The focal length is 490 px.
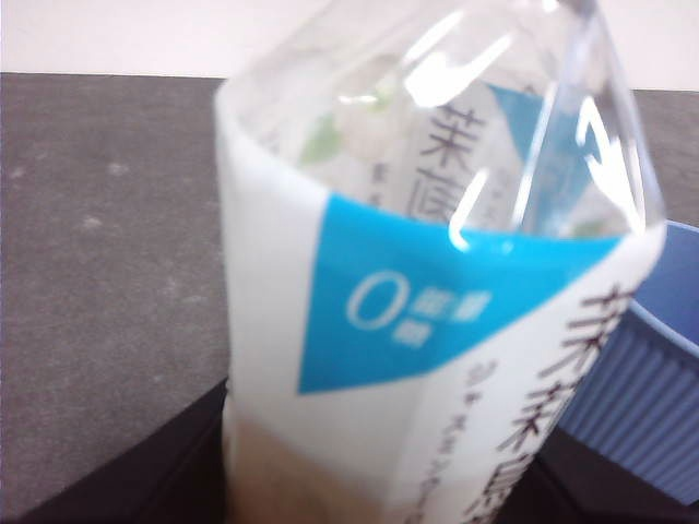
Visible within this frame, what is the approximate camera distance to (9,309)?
253mm

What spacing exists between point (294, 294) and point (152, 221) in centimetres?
29.9

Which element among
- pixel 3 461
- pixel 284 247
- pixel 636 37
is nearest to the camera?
pixel 284 247

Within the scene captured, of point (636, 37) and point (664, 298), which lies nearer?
point (664, 298)

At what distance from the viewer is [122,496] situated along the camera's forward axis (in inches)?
2.85

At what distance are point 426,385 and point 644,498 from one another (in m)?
0.04

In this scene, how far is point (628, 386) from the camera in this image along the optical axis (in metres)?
0.15

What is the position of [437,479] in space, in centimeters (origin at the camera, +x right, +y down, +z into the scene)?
(1.1, 2.9, 6.7)

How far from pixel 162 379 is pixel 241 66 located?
0.42m

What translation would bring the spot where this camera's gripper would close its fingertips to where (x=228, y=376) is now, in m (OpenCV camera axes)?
(-0.064, 0.026, 0.120)

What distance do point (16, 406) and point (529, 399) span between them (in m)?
0.23

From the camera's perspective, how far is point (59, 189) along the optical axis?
0.34 m

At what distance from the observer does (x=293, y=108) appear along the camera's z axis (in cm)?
21.6

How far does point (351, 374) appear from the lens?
0.208 feet

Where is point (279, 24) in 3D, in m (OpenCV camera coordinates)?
(-0.086, -0.261, 0.545)

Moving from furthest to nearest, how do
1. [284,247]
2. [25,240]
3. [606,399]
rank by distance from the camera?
[25,240] > [606,399] > [284,247]

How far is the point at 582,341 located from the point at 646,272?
14.9 cm

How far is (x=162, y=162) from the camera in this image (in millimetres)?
396

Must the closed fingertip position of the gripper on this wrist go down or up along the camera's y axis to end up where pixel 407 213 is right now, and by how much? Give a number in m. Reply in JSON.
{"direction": "up", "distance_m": 0.047}

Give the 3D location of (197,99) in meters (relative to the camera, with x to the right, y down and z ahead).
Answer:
(-0.163, -0.166, 0.505)

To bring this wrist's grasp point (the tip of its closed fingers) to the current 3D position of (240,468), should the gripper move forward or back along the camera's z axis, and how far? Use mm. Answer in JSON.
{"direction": "back", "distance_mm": 43}

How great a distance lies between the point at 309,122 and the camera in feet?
0.67

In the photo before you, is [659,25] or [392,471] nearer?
[392,471]

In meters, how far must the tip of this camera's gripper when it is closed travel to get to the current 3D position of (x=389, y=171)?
0.09

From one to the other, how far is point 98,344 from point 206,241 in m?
0.10

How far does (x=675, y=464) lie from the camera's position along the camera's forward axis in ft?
0.52

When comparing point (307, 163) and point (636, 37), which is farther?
point (636, 37)
